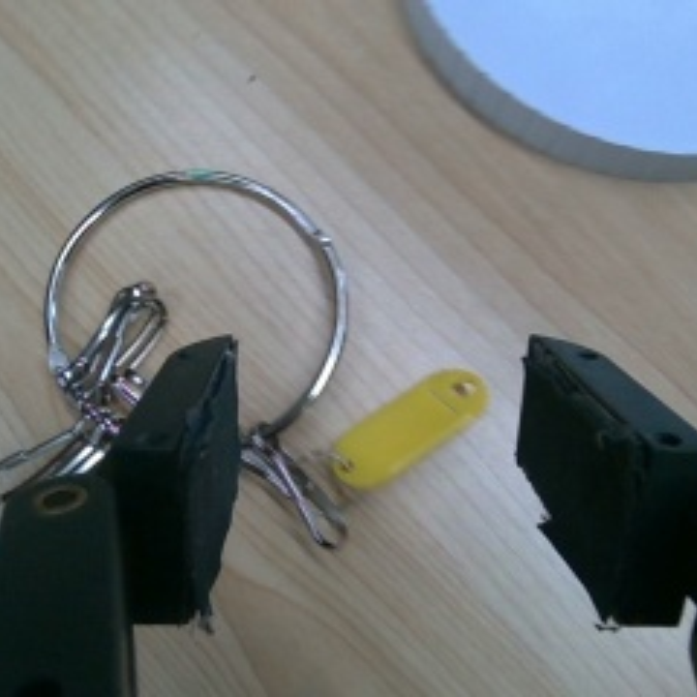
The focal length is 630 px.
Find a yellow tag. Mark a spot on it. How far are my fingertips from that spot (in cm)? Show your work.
Where the fingertips would meet: pixel (376, 396), depth ≈ 11.2 cm
Yellow tag: pixel (410, 428), depth ≈ 17.1 cm
Ahead = object depth - fingertip depth = 17.1 - 11.2 = 5.9 cm
Right of the fingertips ≈ 1.4 cm
Down from the fingertips ≈ 1.3 cm
Total distance = √(ahead² + right² + down²) = √(5.9² + 1.4² + 1.3²) = 6.2 cm
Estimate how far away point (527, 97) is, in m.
0.194
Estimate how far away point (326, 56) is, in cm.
21.1
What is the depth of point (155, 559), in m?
0.074
